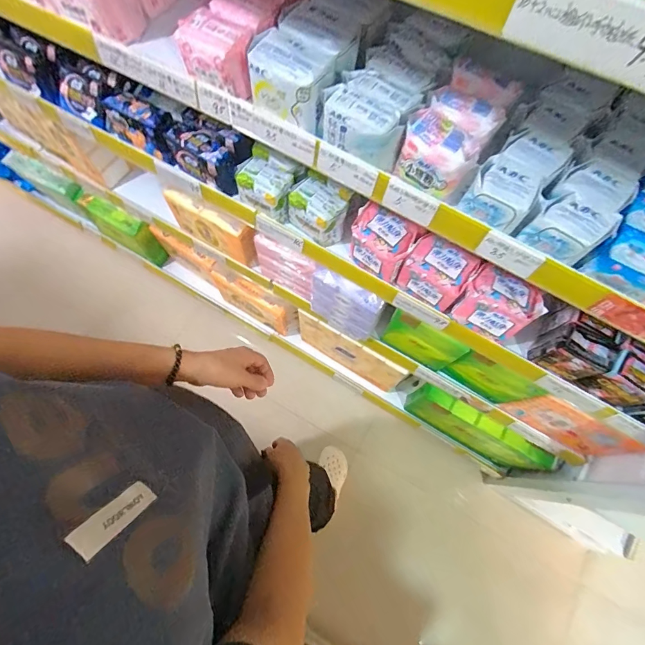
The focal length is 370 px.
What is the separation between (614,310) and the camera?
44.9cm

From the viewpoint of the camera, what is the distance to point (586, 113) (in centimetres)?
47.8

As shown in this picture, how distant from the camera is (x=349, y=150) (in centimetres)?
48.2

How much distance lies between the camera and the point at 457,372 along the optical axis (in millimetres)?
875

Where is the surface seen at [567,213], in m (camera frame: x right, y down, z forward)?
(0.274, -0.122, 0.415)

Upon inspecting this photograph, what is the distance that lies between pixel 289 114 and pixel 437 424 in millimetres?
935

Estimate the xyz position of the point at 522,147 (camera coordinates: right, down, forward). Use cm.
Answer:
(24.3, -21.2, 45.0)

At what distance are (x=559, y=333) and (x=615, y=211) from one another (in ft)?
0.794

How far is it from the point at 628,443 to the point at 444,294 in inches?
18.82

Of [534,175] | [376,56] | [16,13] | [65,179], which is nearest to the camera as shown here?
[534,175]

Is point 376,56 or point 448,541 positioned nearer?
point 376,56

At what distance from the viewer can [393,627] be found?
1207 millimetres

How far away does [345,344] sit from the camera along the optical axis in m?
1.096

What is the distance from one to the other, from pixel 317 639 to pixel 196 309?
1135 mm

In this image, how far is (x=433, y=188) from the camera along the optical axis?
46.8cm

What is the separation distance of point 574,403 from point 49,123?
53.08 inches

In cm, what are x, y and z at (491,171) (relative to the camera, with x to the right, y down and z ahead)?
(19.7, -17.6, 43.3)

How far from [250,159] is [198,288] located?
77.0 centimetres

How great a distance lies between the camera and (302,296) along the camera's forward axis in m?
0.976

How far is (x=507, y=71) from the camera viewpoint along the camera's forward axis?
0.515m

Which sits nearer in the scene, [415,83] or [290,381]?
[415,83]

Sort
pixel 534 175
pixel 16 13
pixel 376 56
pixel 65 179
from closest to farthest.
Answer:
pixel 534 175 → pixel 376 56 → pixel 16 13 → pixel 65 179

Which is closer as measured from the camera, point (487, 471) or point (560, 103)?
point (560, 103)
